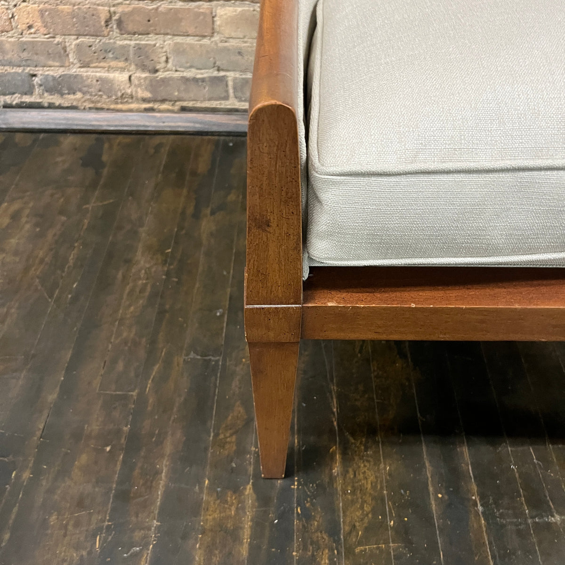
Operator: Let me know whether the tapered wooden leg exceeds 0.02 metres in width.
Robot: yep
Operator: Could you tell me how long the weathered brick at (x=180, y=88) is in the real world? Use meters.
Robot: The length of the weathered brick at (x=180, y=88) is about 0.19 metres.
Operator: The tapered wooden leg and the weathered brick at (x=180, y=88): which is further from the camera?
Robot: Of the tapered wooden leg and the weathered brick at (x=180, y=88), the one sitting further away is the weathered brick.
Operator: I need the actual distance from the weathered brick at (x=180, y=88) to the tapered wooden leg at (x=273, y=400), not the on-screen one. Use meters.
Robot: The straight-line distance between the weathered brick at (x=180, y=88) and the tapered wooden leg at (x=273, y=400) is 0.82 metres.
